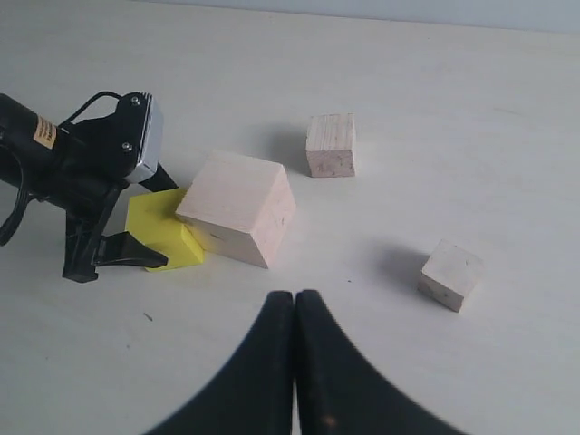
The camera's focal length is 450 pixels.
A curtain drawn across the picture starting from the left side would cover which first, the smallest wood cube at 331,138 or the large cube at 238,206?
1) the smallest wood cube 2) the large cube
2

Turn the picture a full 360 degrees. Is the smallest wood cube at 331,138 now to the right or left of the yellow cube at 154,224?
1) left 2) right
2

